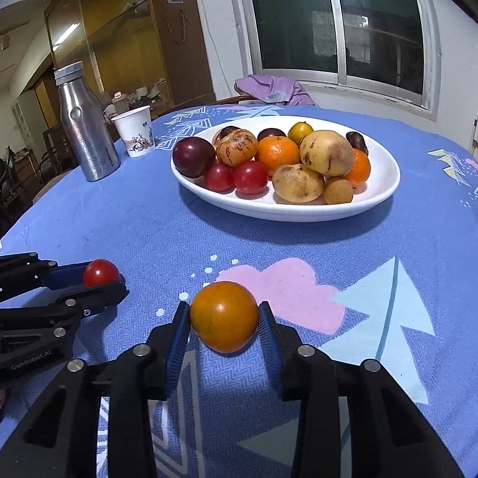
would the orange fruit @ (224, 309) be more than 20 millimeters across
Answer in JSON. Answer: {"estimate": true}
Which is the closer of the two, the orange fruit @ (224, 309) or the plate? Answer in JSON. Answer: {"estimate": "orange fruit"}
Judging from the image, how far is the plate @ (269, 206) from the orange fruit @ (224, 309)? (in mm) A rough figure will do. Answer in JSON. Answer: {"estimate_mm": 77}
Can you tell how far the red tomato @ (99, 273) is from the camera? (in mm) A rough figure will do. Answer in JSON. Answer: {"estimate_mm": 153}
